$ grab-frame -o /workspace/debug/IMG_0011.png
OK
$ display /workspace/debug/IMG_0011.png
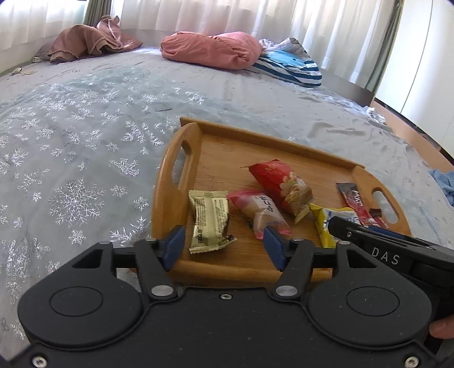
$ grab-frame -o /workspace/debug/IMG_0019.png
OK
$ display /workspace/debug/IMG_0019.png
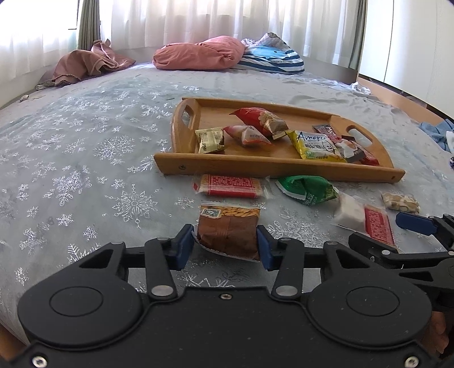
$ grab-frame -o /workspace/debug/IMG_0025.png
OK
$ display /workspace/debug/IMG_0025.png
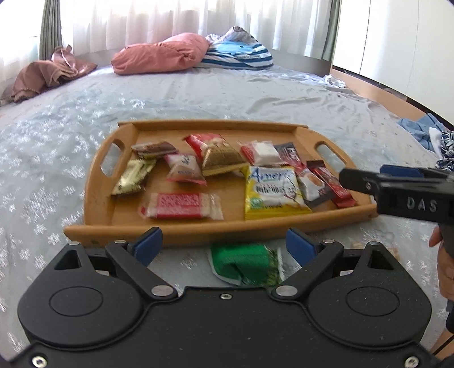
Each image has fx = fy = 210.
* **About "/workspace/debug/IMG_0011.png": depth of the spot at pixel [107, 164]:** 9 inches.
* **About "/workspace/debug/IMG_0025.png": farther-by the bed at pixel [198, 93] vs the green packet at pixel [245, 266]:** 18 inches.
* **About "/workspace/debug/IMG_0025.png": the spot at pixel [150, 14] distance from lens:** 44 inches.
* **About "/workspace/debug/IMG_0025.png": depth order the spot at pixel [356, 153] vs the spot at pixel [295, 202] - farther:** The spot at pixel [356, 153].
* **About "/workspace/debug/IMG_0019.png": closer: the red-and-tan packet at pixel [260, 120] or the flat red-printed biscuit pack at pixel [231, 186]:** The flat red-printed biscuit pack.
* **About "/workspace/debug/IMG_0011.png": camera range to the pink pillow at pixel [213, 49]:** 34 inches.
